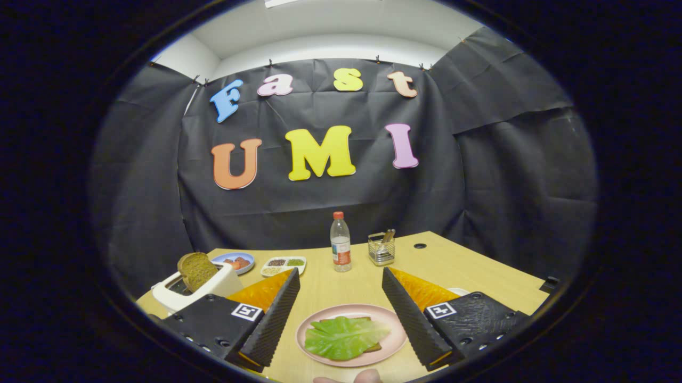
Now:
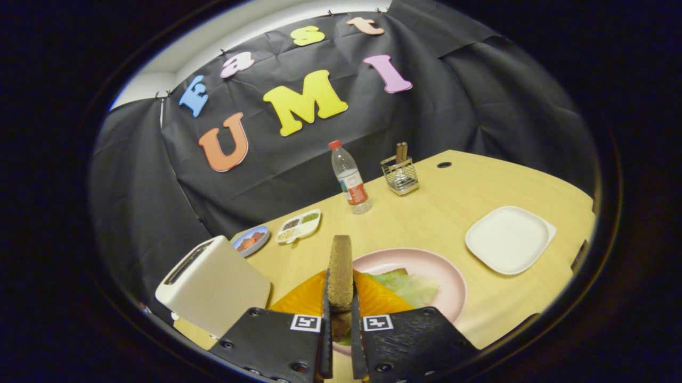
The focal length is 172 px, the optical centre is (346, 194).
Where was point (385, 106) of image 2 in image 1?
[387, 179]
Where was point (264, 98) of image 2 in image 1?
[286, 135]
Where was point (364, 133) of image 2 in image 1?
[361, 198]
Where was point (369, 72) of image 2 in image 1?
[385, 141]
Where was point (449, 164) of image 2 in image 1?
[425, 246]
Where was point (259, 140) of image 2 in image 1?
[267, 174]
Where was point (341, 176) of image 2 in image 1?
[334, 241]
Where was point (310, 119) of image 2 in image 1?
[319, 173]
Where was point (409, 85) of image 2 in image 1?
[415, 162]
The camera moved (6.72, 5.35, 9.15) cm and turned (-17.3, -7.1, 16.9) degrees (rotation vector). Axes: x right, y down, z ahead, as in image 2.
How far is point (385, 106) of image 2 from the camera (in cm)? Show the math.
Same point in image 1: (387, 179)
Lens distortion: too large to triangulate
Estimated depth: about 72.6 cm
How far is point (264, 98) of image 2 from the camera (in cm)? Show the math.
Same point in image 1: (286, 135)
Lens distortion: too large to triangulate
Estimated depth: about 66.4 cm
